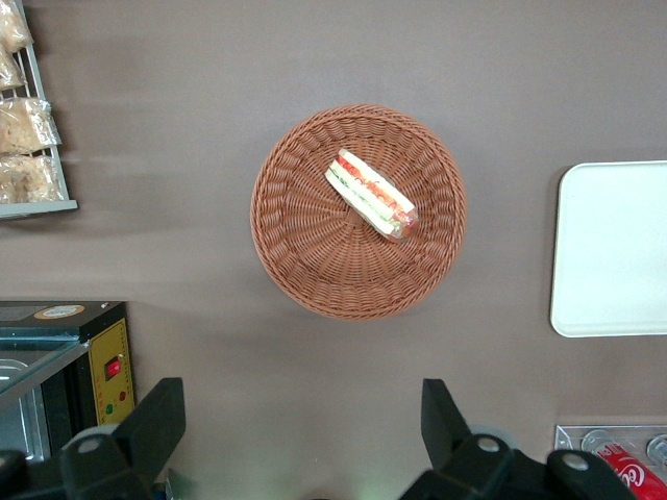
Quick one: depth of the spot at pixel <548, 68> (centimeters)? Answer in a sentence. Seen from the camera, the spot at pixel <548, 68> lies at a depth of 56.3 cm.
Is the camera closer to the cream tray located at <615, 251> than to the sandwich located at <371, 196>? no
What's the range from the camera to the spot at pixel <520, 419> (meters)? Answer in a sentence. The spot at pixel <520, 419> lies at roughly 0.664 m from the camera.
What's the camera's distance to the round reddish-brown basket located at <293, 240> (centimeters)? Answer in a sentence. The round reddish-brown basket located at <293, 240> appears at a camera distance of 60.2 cm.
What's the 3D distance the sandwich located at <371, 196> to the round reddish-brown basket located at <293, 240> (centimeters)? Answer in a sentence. The vector from the sandwich located at <371, 196> to the round reddish-brown basket located at <293, 240> has a length of 15.8 cm.
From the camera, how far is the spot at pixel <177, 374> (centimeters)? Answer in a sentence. Measured from the camera, the spot at pixel <177, 374> is 65.8 cm away.
